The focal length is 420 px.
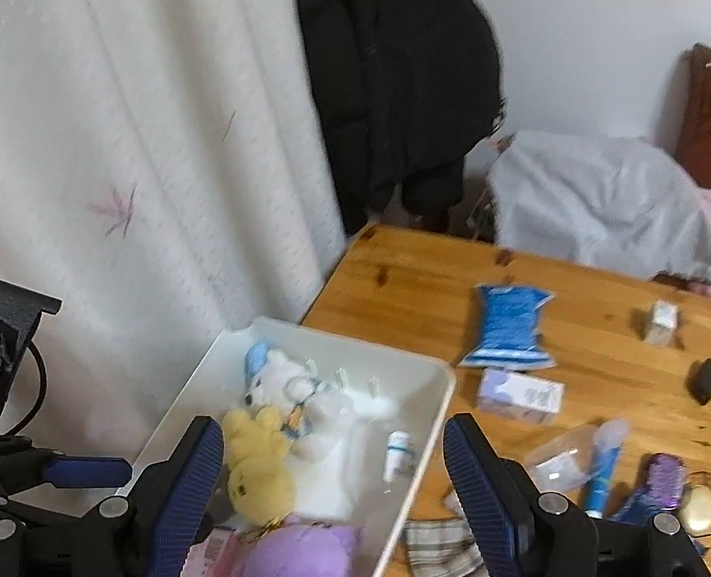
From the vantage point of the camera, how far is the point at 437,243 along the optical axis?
1.896 feet

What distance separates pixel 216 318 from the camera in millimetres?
444

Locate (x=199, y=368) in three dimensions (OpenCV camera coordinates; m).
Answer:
(-0.164, 0.085, 0.406)

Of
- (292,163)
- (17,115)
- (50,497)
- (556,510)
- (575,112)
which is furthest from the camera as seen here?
(575,112)

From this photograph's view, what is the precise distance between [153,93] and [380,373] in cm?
35.0

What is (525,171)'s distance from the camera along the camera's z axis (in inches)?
29.13

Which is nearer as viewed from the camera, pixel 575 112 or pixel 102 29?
pixel 102 29

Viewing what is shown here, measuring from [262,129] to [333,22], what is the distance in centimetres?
19.3

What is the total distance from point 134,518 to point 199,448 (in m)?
0.03

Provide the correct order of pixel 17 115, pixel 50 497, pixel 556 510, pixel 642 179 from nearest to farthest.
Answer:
1. pixel 556 510
2. pixel 17 115
3. pixel 50 497
4. pixel 642 179

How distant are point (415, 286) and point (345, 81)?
289 millimetres

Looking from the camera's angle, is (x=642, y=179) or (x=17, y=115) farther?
(x=642, y=179)

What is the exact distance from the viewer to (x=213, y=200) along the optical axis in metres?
0.41

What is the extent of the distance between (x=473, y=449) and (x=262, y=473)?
0.30 m

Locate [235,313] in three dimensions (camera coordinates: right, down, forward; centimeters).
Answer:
(-14.4, 3.0, 47.8)

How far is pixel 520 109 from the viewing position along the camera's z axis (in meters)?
0.93

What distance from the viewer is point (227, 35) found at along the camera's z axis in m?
0.35

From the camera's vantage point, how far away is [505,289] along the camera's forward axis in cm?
46.0

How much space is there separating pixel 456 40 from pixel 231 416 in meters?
0.59

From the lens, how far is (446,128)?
596 mm

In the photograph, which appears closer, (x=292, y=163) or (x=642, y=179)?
(x=292, y=163)

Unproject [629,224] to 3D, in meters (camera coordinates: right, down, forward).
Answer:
(0.512, -0.122, 0.634)

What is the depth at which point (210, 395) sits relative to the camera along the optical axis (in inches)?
15.97
